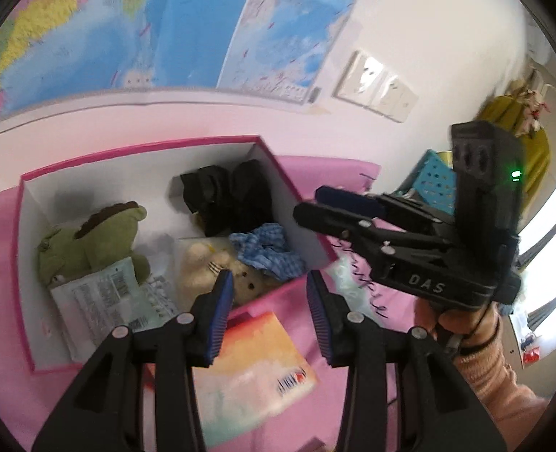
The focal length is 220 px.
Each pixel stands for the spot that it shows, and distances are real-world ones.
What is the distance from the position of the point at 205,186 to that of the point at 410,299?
38.3 centimetres

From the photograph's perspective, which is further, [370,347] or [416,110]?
[416,110]

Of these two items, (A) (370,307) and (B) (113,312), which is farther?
(A) (370,307)

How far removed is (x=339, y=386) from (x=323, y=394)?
26mm

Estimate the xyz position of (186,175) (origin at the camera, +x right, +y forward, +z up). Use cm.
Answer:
(-9.9, 22.1, 5.5)

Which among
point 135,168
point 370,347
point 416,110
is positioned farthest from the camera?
point 416,110

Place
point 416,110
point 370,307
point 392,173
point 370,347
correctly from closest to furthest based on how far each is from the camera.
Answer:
point 370,347 < point 370,307 < point 416,110 < point 392,173

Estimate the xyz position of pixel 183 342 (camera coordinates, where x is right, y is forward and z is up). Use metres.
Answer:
(-0.032, 0.064, -0.041)

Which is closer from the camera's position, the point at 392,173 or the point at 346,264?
the point at 346,264

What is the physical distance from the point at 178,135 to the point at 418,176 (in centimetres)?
80.7

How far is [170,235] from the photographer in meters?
0.239

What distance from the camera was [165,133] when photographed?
222mm

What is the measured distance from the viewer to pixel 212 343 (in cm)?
7.0

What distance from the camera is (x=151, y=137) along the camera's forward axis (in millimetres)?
215

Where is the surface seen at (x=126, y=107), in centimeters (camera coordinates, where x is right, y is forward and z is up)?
(-15.9, 16.8, 12.5)

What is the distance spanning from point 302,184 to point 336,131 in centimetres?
11.5

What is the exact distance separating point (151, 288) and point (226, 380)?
0.114 m

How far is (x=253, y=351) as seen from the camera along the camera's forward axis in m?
0.161

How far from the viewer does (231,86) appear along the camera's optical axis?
21.3 cm

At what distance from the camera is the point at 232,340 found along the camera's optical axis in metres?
0.161

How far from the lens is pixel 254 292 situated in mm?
207

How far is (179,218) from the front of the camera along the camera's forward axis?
257mm

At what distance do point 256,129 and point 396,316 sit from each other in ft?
1.181
